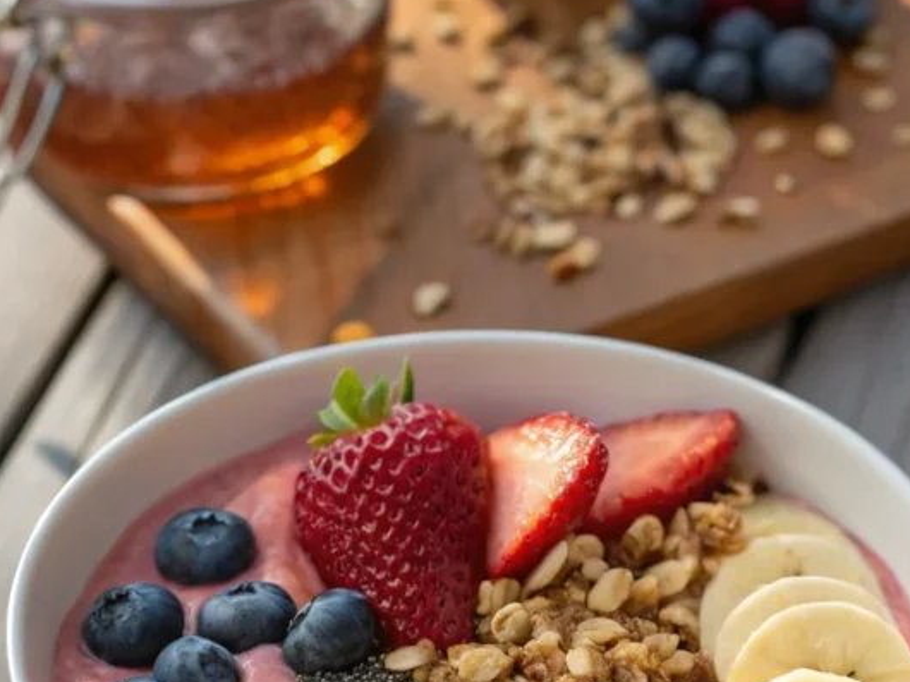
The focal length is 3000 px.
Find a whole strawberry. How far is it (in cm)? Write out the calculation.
Pixel: (395, 509)
Opposite edges: (351, 371), (438, 645)
Apparent size = √((438 − 351)² + (645 − 371)²) = 287 px
True size ≈ 4.7 cm
Distance from the camera = focal length × true size / apparent size = 3000 × 4.7 / 287 = 49.1 cm
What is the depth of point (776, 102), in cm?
67.0
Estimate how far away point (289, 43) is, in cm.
63.4
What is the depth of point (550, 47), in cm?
69.4
